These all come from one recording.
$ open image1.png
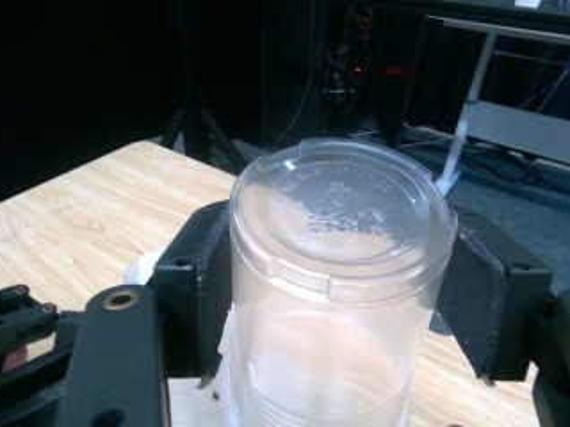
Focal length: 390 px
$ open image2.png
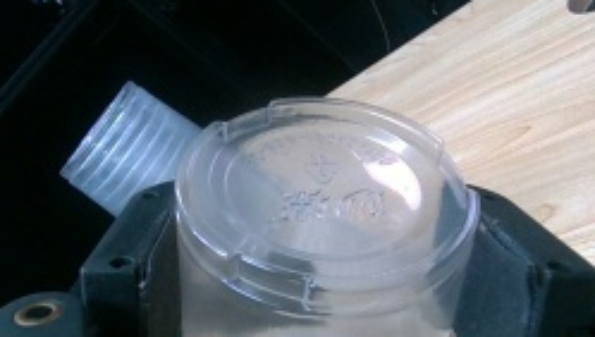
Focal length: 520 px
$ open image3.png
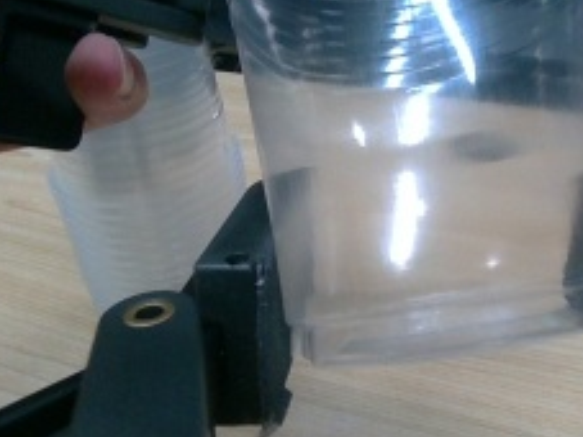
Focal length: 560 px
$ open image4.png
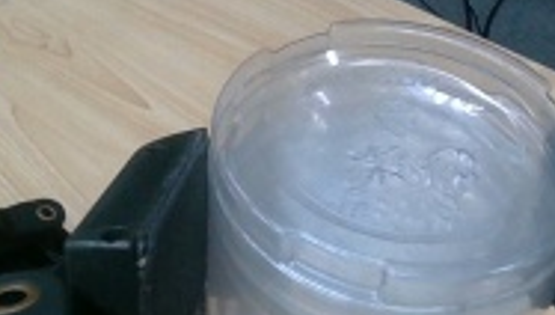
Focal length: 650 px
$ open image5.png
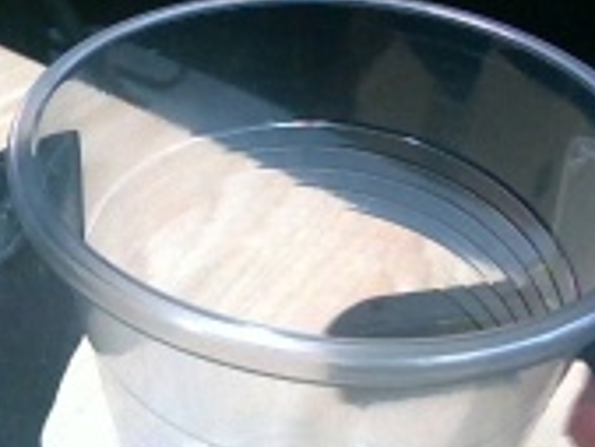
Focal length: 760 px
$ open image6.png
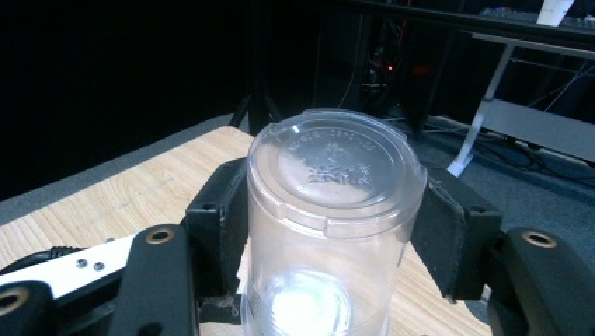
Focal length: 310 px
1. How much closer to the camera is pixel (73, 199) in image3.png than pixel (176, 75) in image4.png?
0.18 metres
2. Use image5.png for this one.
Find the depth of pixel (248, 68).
0.12 metres
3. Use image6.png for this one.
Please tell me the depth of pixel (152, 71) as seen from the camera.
1.21 metres
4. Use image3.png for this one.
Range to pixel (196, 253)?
0.22 metres
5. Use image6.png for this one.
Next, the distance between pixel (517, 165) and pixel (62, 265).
2.01 metres
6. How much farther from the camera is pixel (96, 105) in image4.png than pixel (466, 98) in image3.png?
0.30 metres
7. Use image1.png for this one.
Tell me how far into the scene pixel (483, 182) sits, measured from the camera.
1.74 metres
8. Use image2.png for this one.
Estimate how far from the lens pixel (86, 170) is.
0.20 metres
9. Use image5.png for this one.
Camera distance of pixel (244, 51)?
0.12 metres
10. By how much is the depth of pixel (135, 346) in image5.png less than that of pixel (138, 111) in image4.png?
0.30 metres
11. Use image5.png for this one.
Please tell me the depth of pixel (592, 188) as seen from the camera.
0.09 metres
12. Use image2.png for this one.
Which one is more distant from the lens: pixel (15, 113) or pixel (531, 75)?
Pixel (15, 113)
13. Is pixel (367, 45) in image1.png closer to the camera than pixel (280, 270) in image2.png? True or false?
False
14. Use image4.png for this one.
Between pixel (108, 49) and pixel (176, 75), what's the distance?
0.05 metres
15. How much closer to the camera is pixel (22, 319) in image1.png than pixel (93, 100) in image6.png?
0.89 metres
